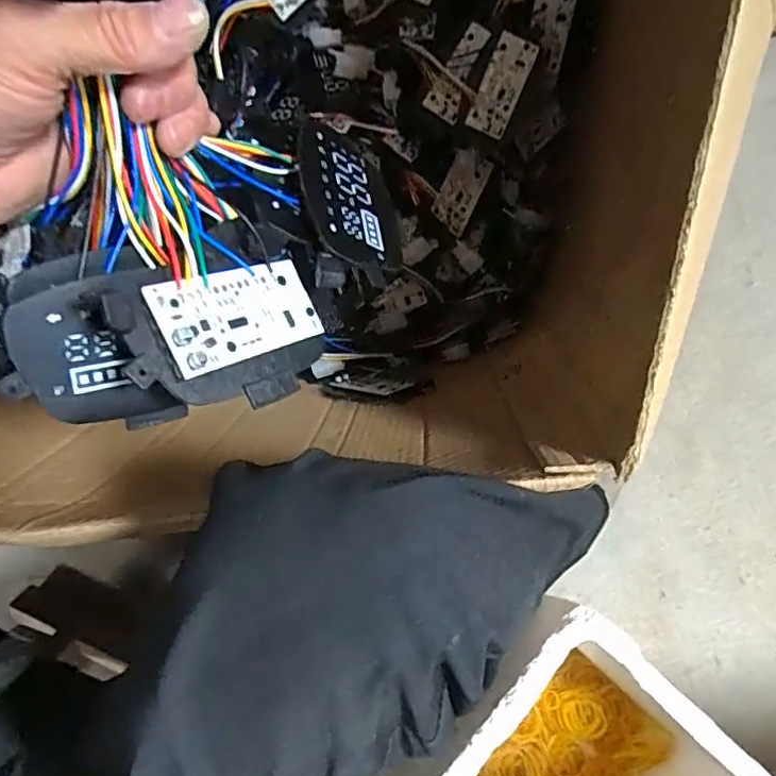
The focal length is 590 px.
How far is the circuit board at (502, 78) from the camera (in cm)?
52.8
